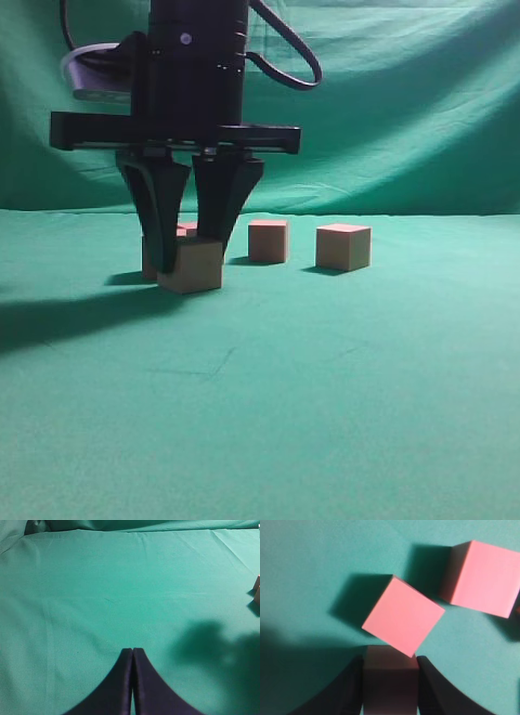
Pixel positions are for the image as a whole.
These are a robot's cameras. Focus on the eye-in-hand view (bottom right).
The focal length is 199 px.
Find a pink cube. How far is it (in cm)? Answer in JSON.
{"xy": [403, 615], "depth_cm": 9.9}
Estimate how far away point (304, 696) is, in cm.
14.2
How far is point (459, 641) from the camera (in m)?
0.133
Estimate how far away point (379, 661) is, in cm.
10.9
